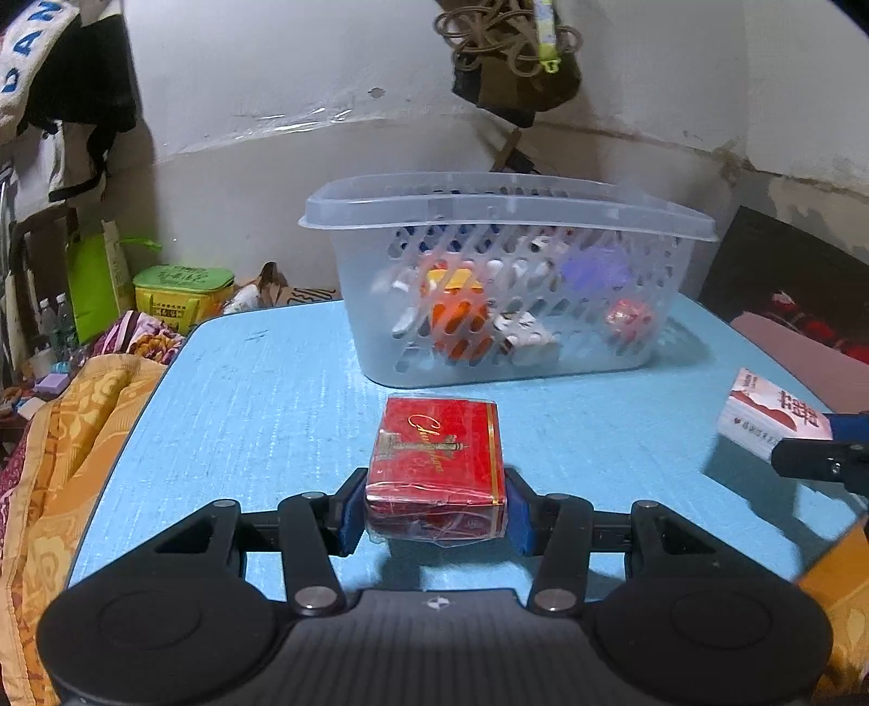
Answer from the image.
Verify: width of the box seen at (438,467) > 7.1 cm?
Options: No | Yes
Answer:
No
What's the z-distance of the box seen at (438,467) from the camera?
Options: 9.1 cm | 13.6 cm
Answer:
13.6 cm
